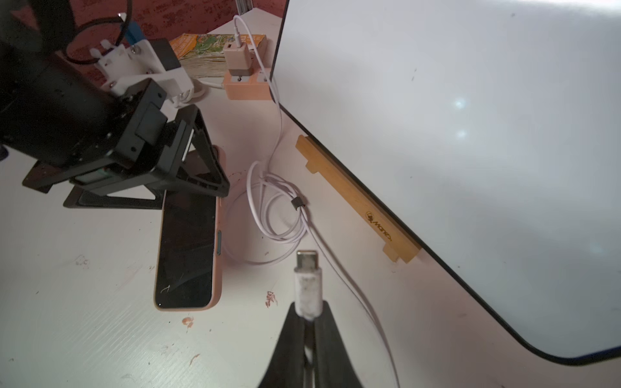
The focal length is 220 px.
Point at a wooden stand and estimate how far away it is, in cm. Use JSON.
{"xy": [360, 201], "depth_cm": 24.6}
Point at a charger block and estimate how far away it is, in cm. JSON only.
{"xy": [237, 57], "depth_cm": 38.3}
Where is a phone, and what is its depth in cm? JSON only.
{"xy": [188, 248], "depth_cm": 21.1}
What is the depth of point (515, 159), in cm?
16.0
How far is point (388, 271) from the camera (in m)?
0.262
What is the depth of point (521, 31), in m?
0.143
